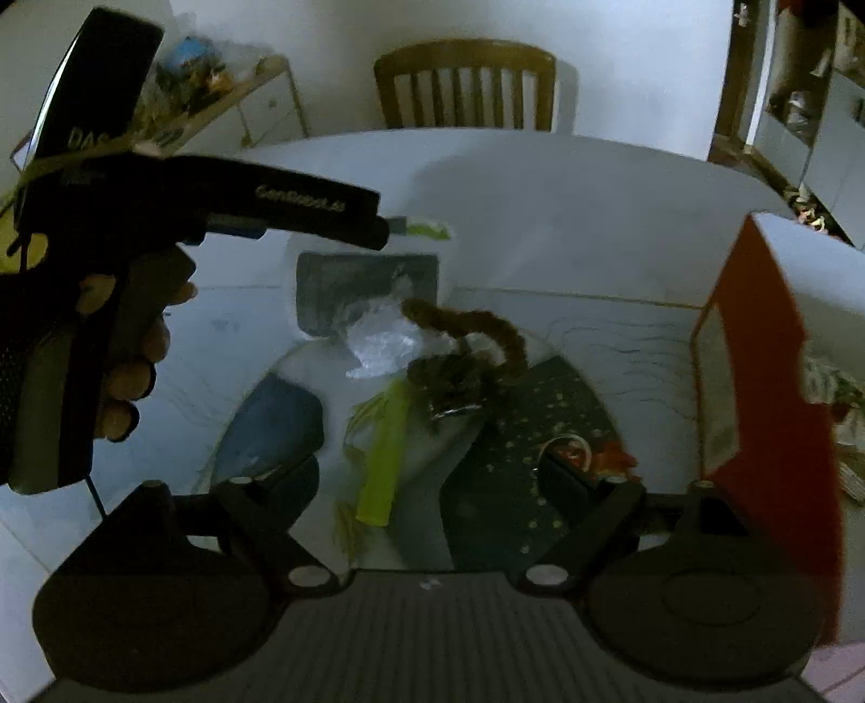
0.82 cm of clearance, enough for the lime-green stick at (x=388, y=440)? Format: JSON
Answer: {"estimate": false}
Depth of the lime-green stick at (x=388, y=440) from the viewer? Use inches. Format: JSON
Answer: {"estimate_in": 9}
